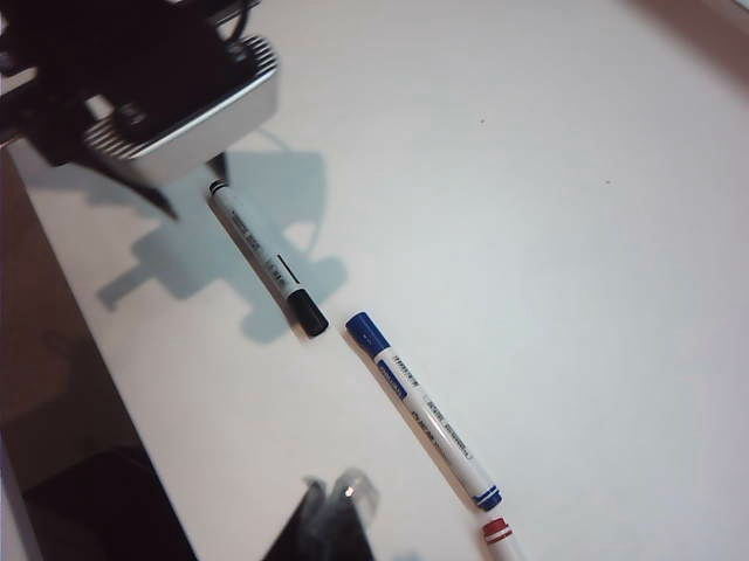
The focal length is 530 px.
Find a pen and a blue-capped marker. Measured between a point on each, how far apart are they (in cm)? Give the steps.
Pen: at (240, 216), depth ≈ 38.7 cm
Blue-capped marker: at (438, 429), depth ≈ 32.4 cm
Gap in the image plane ≈ 19.4 cm
Depth gap = 38.7 - 32.4 = 6.3 cm
Distance = sqrt(gap in the image plane^2 + depth gap^2) = sqrt(19.4^2 + 6.3^2) = 20.4 cm
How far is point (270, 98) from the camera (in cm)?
20.3
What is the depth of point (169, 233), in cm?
39.0
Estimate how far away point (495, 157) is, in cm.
44.8
